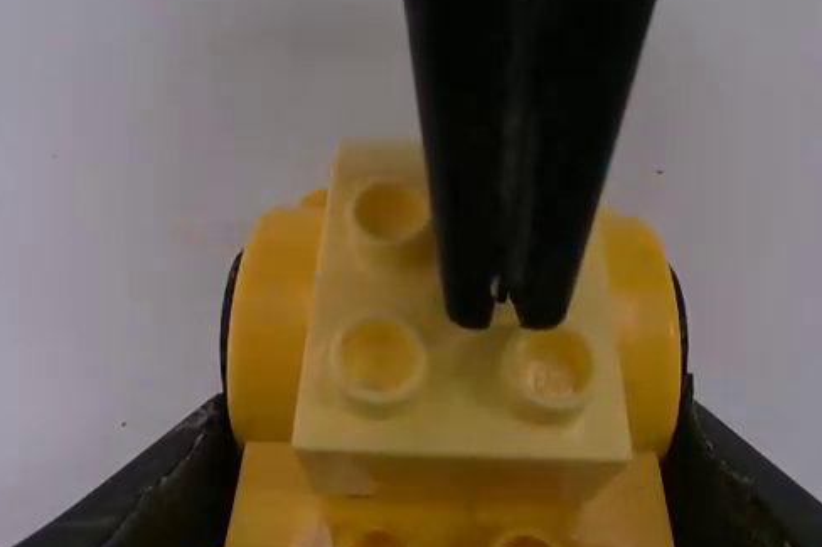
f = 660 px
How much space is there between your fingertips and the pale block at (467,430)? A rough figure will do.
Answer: 3 centimeters
